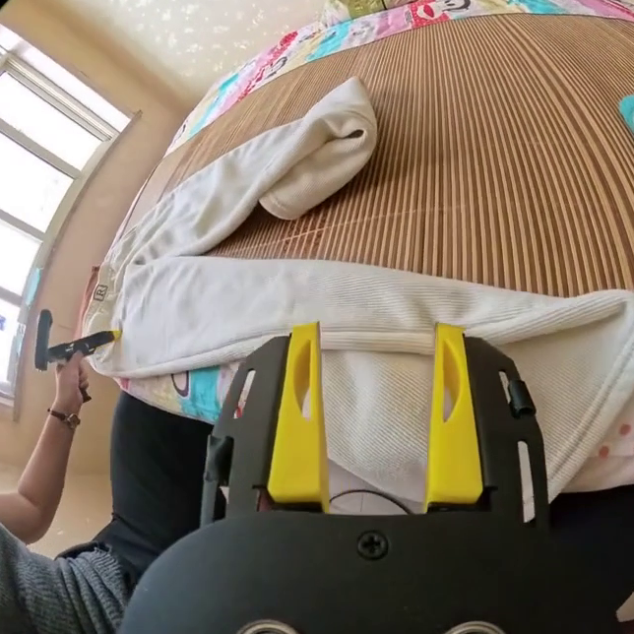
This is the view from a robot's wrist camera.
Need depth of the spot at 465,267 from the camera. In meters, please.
approximately 0.230 m
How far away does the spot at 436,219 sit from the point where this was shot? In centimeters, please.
approximately 26.4 cm
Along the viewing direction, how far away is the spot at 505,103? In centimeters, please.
approximately 26.4 cm
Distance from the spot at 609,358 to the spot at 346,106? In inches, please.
approximately 16.1 in
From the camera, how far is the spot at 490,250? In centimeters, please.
approximately 22.1 cm
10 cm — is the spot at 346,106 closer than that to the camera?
no
